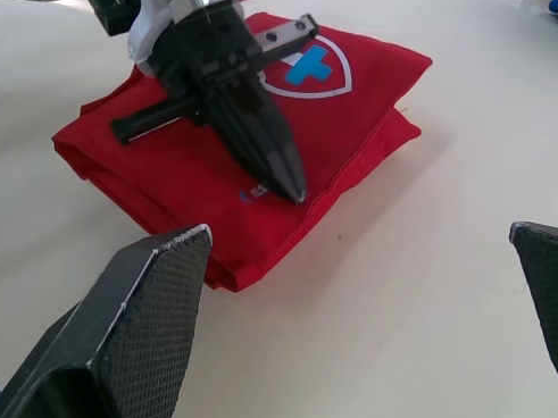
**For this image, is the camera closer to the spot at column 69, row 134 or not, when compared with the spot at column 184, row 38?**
no

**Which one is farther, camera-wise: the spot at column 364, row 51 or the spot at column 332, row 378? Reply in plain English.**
the spot at column 364, row 51

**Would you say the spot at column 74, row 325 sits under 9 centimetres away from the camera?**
yes

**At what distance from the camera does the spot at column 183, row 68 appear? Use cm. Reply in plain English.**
It's 22.7 centimetres away.

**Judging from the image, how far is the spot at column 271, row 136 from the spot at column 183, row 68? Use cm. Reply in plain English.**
Just about 5.5 centimetres.

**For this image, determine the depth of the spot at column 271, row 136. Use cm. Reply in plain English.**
Roughly 23.0 centimetres from the viewpoint.

